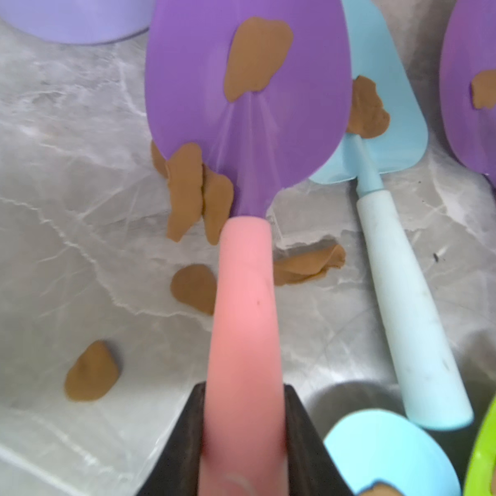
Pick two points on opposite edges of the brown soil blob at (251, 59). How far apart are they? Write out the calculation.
Physical size ≈ 1.8 cm
Opposite edges: (229, 52), (278, 68)
Size in the image = sqrt((278 - 229)^2 + (68 - 52)^2) = 52 px
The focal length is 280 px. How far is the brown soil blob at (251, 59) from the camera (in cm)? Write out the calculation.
Distance = focal length * physical size / size in the image = 280 * 1.8 / 52 = 9.7 cm
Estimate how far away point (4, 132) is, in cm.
16.3
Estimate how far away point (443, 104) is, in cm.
15.0
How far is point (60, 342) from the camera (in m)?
0.149
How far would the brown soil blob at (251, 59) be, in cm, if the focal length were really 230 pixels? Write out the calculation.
Distance = focal length * physical size / size in the image = 230 * 1.8 / 52 = 8.0 cm
